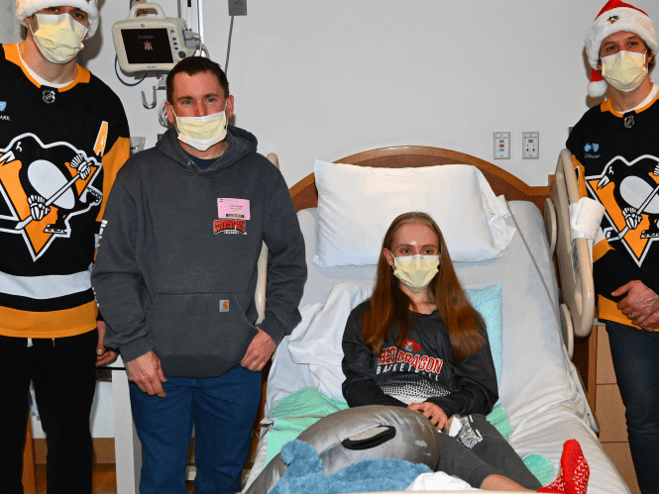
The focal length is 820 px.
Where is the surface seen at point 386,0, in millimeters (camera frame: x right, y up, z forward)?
(224, 947, 3198)

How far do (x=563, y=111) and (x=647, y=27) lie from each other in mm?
943

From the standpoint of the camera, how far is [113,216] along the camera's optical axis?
2.09 meters

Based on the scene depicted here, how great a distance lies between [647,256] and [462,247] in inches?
26.8

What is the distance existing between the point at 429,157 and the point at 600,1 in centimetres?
88

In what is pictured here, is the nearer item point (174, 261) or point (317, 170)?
point (174, 261)

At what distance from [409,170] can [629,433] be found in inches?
45.9

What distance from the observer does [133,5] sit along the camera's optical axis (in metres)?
3.20

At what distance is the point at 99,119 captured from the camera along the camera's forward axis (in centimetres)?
229

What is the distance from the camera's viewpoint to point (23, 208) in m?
2.17

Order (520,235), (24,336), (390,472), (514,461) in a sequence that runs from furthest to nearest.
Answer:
1. (520,235)
2. (24,336)
3. (514,461)
4. (390,472)

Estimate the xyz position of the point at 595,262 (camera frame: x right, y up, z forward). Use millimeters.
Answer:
(759, -45, 2305)

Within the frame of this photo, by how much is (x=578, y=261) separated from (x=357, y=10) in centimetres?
149

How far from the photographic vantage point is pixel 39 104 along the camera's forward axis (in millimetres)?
2208

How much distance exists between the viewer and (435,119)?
3.23m

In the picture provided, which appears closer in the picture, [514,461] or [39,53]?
[514,461]

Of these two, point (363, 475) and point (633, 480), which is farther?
point (633, 480)

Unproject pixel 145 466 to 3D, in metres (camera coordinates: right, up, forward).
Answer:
(-0.48, -0.57, 2.15)

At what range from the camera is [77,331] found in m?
2.27

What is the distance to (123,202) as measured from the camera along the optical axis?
209 centimetres

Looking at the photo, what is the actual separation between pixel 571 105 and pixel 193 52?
1460 mm

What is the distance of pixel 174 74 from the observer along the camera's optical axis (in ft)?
6.95

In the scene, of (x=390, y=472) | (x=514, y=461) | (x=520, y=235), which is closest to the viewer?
(x=390, y=472)
